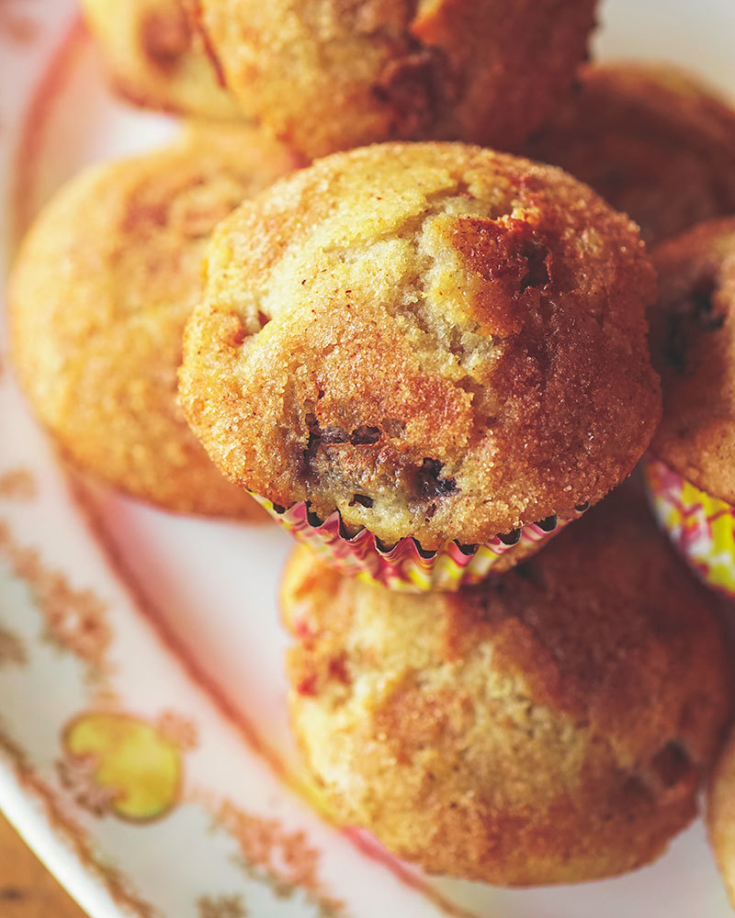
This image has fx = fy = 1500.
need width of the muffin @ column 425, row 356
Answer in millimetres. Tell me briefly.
66 millimeters

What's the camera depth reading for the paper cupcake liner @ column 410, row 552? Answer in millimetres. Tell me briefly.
Maybe 226 millimeters.

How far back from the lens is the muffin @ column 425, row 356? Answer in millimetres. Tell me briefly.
Close to 210 millimeters.

